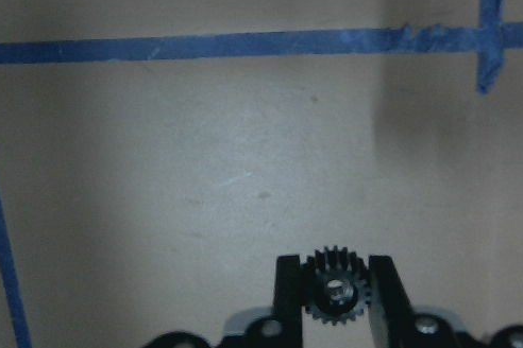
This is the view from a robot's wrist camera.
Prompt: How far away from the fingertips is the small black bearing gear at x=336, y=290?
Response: 7 millimeters in a straight line.

